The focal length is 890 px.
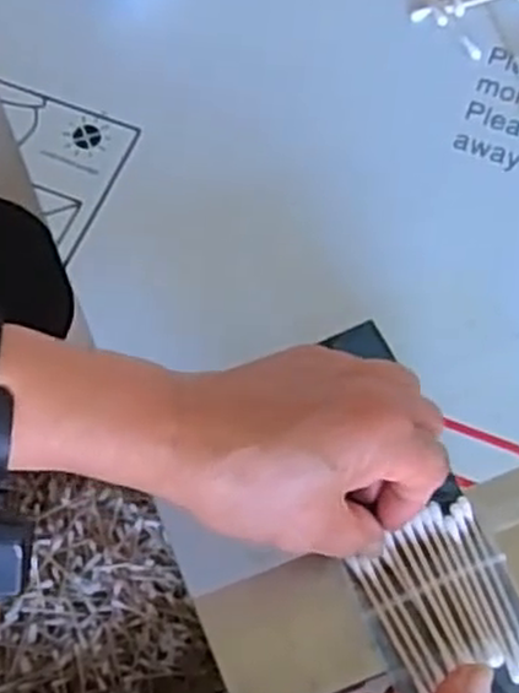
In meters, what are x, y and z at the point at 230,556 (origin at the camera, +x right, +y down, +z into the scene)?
(-0.012, 0.090, 0.374)

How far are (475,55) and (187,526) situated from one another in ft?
0.94

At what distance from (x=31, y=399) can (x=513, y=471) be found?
21.2 centimetres

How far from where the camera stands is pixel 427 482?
1.122ft

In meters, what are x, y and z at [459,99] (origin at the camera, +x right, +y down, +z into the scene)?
(0.102, -0.124, 0.467)

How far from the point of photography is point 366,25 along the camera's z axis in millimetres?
490

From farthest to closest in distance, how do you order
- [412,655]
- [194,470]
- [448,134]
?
[448,134] > [412,655] > [194,470]

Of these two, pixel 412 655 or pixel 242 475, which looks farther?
pixel 412 655

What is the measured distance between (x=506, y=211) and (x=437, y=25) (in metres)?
0.11

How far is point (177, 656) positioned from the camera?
2.392 ft

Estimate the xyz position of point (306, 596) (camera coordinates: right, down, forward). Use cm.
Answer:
(2.0, 10.7, 37.2)

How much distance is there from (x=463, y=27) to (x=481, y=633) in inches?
12.28

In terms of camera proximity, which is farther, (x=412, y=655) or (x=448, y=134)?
(x=448, y=134)

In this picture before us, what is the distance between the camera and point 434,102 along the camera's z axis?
0.47 meters

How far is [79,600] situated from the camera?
71.8cm

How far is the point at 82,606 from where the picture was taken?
71.7 centimetres

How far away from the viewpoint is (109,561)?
73.2cm

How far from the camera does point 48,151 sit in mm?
461

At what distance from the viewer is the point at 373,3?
495 millimetres

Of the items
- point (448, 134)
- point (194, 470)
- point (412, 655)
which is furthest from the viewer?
point (448, 134)

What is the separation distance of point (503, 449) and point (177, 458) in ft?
0.53

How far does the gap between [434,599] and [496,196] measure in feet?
0.67
